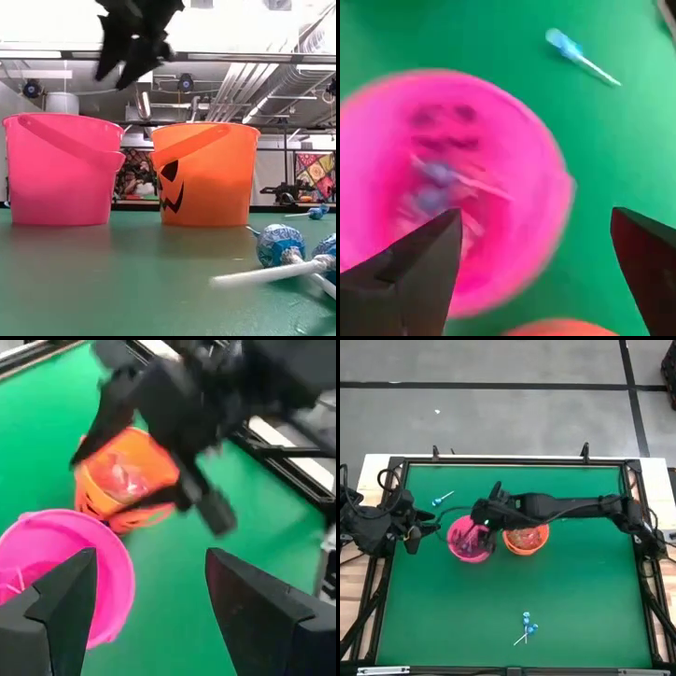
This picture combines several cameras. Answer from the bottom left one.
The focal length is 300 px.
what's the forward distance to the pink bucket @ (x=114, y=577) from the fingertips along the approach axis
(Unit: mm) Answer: Around 213 millimetres forward.
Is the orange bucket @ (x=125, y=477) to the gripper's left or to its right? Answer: Left, that's it.
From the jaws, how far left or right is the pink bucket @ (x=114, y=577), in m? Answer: 0.027 metres to the left to line up with the pink bucket @ (x=114, y=577).
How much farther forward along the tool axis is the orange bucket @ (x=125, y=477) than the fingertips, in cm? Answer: The orange bucket @ (x=125, y=477) is 34.0 centimetres ahead.
